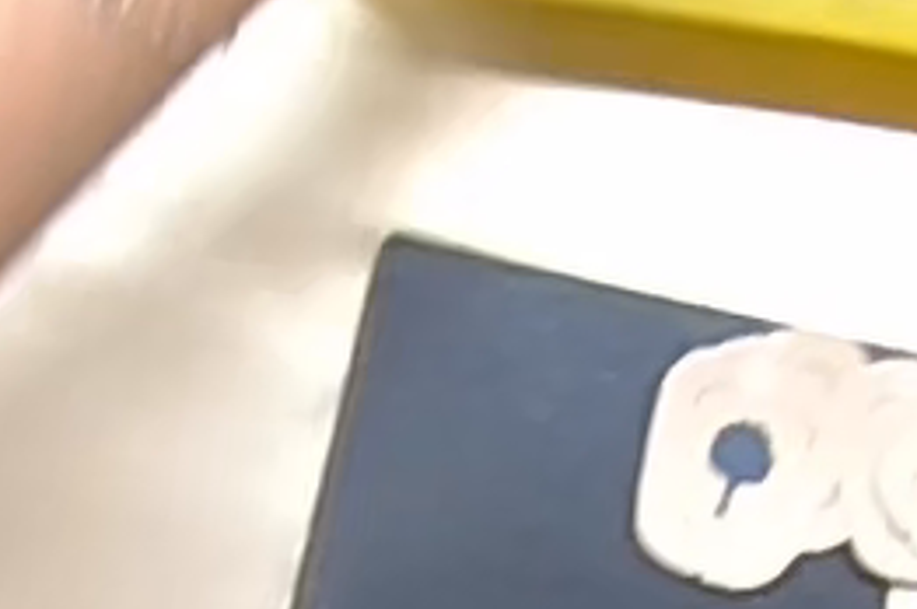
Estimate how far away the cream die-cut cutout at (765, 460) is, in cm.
34.3
